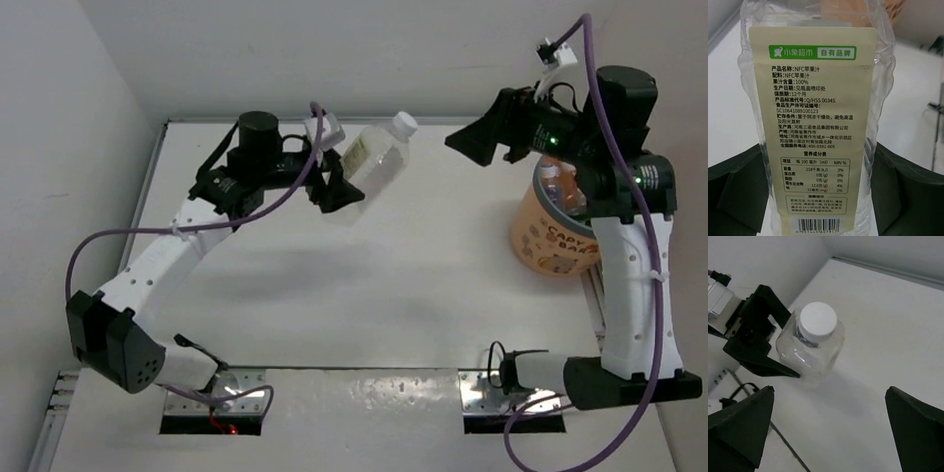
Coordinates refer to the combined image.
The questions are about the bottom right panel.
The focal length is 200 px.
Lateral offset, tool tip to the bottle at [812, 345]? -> The left-right offset of the bottle at [812, 345] with respect to the end effector is 0.8 in to the left.
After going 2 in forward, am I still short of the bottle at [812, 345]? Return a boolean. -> True
